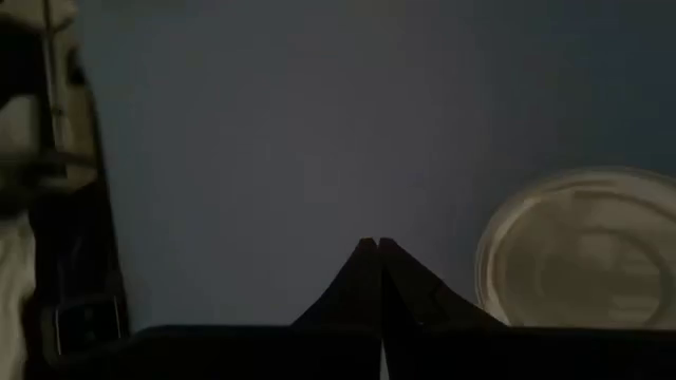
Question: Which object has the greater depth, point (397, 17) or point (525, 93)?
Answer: Point (397, 17)

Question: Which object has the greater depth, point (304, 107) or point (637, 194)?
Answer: Point (304, 107)

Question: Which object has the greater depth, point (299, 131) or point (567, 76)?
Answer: Point (299, 131)

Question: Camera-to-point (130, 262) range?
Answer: 30.7 centimeters

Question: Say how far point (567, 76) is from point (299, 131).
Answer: 14.9 centimeters

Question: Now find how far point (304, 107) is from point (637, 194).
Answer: 17.8 centimeters

